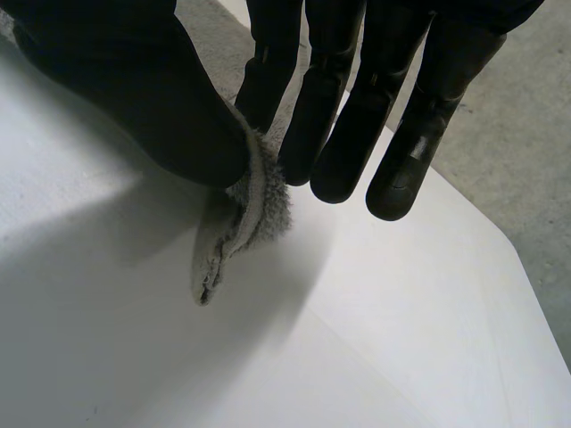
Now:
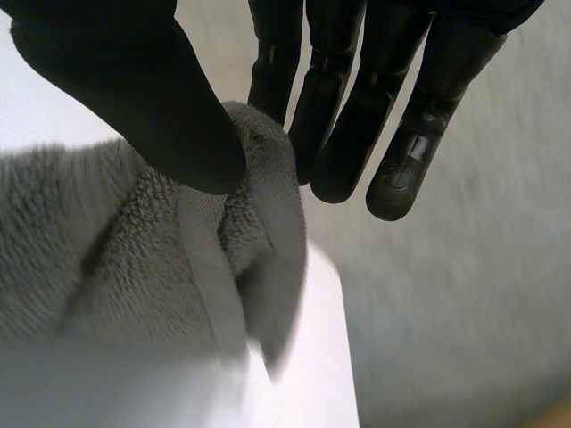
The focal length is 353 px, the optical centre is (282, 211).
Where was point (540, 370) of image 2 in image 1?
out of view
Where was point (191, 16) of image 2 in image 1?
out of view
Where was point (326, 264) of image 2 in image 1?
[503, 240]
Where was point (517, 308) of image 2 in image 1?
out of view
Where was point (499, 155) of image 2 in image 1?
out of view
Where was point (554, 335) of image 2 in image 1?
out of view
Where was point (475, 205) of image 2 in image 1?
out of view
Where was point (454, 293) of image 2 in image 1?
out of view
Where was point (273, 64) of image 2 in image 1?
moved
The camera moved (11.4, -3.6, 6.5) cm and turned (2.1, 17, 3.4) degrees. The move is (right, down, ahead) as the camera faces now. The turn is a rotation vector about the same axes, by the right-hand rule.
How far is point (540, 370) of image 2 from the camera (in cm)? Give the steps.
Match in image 1: out of view, so can't triangulate
Estimated depth ≈ 73.0 cm
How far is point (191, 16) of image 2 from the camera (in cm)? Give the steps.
Match in image 1: out of view, so can't triangulate
Estimated depth ≈ 55.2 cm
